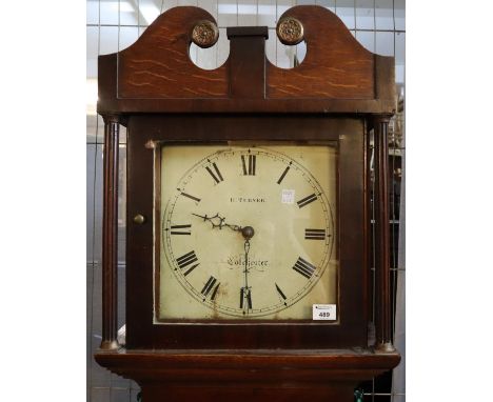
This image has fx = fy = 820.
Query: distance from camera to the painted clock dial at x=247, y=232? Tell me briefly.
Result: The depth is 4.5ft.
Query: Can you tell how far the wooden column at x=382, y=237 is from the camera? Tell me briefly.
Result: It's about 4.4ft away.
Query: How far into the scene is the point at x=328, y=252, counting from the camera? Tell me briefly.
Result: The point at x=328, y=252 sits about 4.5ft away.
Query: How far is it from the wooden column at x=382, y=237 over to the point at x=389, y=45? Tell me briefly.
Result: Looks like 1.7ft.
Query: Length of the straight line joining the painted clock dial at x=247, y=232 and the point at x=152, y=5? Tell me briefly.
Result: Around 2.0ft.
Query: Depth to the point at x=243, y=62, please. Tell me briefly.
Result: Depth: 4.5ft.
